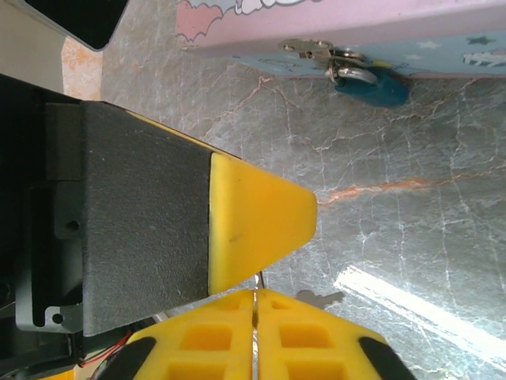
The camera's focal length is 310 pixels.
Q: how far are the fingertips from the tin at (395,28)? I estimate 0.086 metres.
